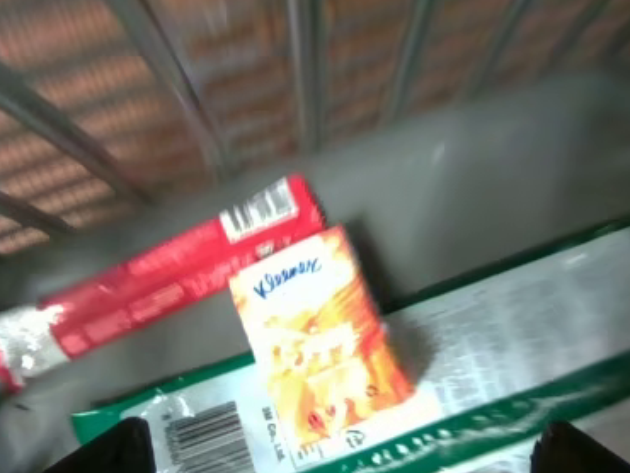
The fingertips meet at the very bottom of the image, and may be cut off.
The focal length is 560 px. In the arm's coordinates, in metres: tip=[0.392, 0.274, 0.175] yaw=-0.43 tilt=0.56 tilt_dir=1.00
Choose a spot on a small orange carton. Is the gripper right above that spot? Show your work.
Small orange carton: pixel (314, 337)
Where the gripper would land: (310, 375)
Error right in the picture ≈ 0.001 m
Error up in the picture ≈ 0.014 m
Picture right, in the arm's axes = (cos(yaw), sin(yaw)) = (cos(-0.43), sin(-0.43)) = (0.909, -0.417)
Picture up, in the arm's axes = (-sin(yaw), cos(yaw)) = (0.417, 0.909)
Move = error right · picture right + error up · picture up = 0.001 · (0.909, -0.417) + 0.014 · (0.417, 0.909) = (0.007, 0.012) m
Goal = tip + move = (0.392, 0.274) + (0.007, 0.012) = (0.399, 0.286) m
Distance to move = √(0.007² + 0.012²) = 0.014 m
Lined up (within 0.02 m)? 0.014 < 0.02, so yes
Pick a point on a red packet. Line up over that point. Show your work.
Red packet: pixel (131, 279)
Where the gripper would land: (310, 375)
Error right in the picture ≈ -0.075 m
Error up in the picture ≈ 0.036 m
Picture right, in the arm's axes = (cos(yaw), sin(yaw)) = (cos(-0.43), sin(-0.43)) = (0.909, -0.417)
Picture up, in the arm's axes = (-sin(yaw), cos(yaw)) = (0.417, 0.909)
Move = error right · picture right + error up · picture up = -0.075 · (0.909, -0.417) + 0.036 · (0.417, 0.909) = (-0.053, 0.064) m
Goal = tip + move = (0.392, 0.274) + (-0.053, 0.064) = (0.339, 0.338) m
Distance to move = √((-0.053)² + 0.064²) = 0.083 m
Lined up before moving (within 0.02 m)? 0.083 ≥ 0.02, so no
